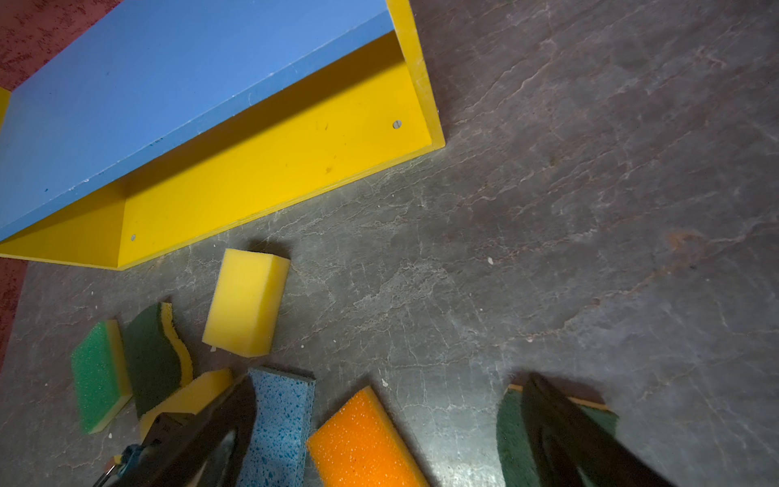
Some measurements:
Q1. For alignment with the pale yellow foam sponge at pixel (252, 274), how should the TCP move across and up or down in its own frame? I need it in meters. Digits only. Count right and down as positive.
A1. (-0.142, 0.074)

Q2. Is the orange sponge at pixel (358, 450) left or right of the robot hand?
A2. left

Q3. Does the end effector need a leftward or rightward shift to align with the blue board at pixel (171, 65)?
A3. left

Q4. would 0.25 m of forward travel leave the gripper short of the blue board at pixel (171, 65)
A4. No.

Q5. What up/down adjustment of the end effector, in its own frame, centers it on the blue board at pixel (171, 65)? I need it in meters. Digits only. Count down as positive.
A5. -0.106

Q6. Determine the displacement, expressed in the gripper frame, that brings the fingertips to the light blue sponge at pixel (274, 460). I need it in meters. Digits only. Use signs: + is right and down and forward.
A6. (-0.103, 0.198, 0.078)

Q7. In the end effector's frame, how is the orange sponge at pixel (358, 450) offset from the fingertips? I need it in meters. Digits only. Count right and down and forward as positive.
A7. (-0.022, 0.157, 0.065)

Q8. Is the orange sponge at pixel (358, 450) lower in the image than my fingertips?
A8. Yes.

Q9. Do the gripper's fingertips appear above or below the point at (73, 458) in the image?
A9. Above.

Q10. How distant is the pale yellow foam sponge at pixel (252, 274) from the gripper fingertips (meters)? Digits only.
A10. 0.241

